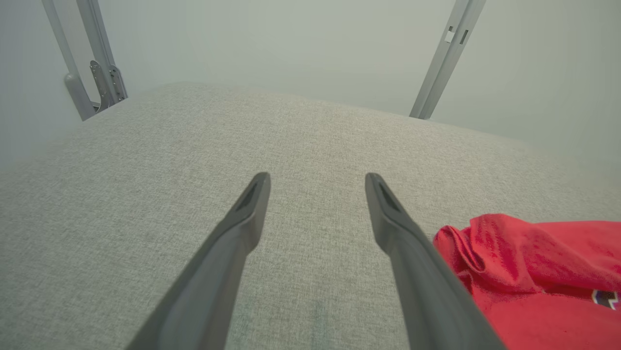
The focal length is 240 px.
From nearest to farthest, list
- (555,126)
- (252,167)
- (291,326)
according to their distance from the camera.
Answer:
(291,326), (252,167), (555,126)

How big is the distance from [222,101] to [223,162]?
140mm

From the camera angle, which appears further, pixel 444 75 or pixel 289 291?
pixel 444 75

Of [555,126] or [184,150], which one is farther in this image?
[555,126]

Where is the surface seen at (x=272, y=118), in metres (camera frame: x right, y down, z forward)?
(-0.052, -0.067, 0.320)

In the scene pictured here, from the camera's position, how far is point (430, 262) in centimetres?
6.8

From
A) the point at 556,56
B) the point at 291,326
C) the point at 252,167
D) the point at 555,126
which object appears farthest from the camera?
the point at 555,126

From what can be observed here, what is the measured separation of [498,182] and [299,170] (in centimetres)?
23.8

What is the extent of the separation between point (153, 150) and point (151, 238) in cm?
11.2

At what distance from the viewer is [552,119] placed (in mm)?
707

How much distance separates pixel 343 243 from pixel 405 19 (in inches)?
23.72

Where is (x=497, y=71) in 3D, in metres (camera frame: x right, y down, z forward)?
(0.504, -0.263, 0.627)

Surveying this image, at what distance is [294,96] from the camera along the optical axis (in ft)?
1.264

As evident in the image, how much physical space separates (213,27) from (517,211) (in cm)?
72.8

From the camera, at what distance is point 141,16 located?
60.3 centimetres

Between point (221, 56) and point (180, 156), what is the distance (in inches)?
20.97

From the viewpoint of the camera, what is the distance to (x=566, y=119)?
2.304ft

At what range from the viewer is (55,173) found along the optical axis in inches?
8.17

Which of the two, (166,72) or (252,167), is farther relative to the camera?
(166,72)

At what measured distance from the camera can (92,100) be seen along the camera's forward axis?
717mm

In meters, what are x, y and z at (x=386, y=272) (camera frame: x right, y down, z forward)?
(0.055, 0.077, 0.175)

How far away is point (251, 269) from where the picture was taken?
0.540ft

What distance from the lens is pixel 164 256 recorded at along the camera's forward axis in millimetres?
164
